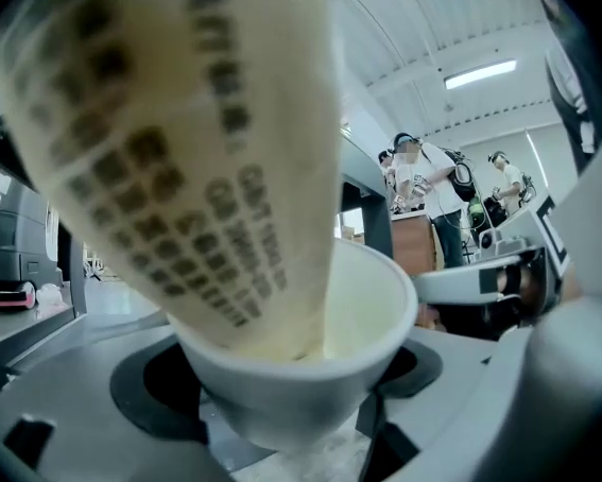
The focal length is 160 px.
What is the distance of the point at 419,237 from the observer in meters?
0.853

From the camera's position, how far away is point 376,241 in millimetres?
354

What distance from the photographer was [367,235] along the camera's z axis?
0.370m

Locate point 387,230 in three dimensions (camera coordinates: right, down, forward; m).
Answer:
(0.190, -0.023, 0.335)

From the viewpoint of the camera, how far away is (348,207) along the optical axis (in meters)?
0.411

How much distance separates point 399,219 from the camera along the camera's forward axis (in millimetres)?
943

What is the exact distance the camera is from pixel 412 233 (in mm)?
884

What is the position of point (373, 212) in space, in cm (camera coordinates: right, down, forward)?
(16.9, -6.6, 35.9)

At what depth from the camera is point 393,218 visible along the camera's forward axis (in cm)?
97.3

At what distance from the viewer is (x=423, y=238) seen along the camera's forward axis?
841 millimetres

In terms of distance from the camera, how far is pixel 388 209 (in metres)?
0.335
